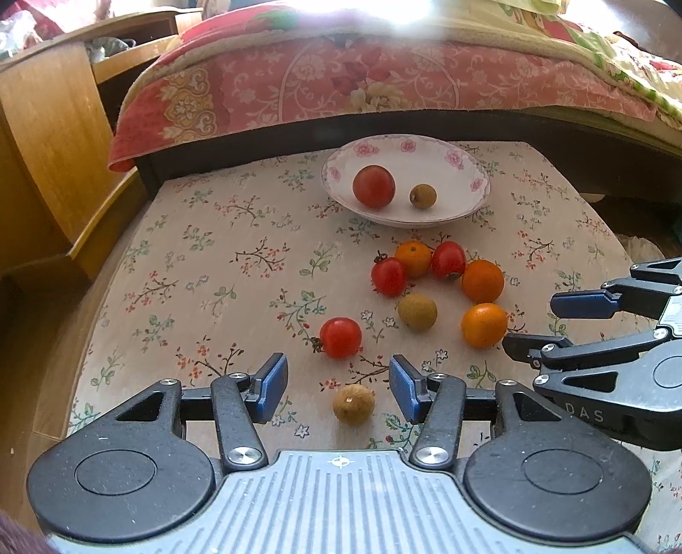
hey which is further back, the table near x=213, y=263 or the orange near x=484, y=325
The table.
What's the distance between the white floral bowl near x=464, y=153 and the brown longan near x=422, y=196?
About 95mm.
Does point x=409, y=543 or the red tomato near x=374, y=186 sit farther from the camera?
The red tomato near x=374, y=186.
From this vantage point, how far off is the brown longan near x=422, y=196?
About 305mm.
